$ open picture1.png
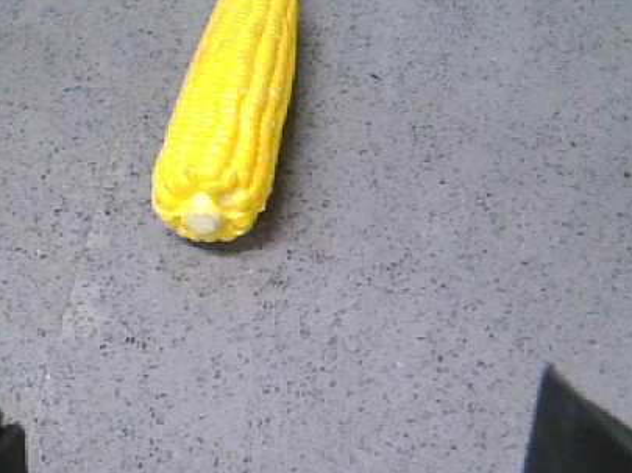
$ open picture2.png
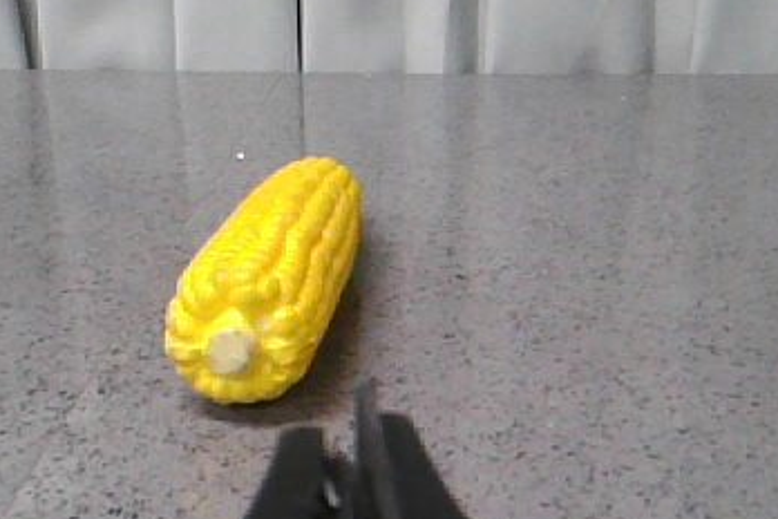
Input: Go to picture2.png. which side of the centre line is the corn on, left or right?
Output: left
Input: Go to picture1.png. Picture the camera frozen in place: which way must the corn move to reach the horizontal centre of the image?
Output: right
